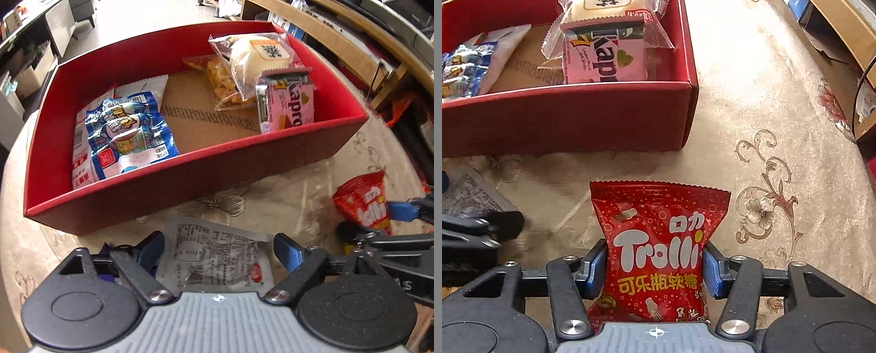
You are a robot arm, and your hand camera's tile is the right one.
Guess how far the box near 547,126 is from the lens.

15.9 centimetres

Depth of the cloth near 785,119 from the viewer?

20.9 centimetres

What distance separates the red Trolli bag near 657,251 from the camera?

12.2 centimetres

Is the surface at 636,177 in excess of 14 centimetres from the lens?

yes

Please report the distance between the lens and the surface at 445,241.

9.9 centimetres

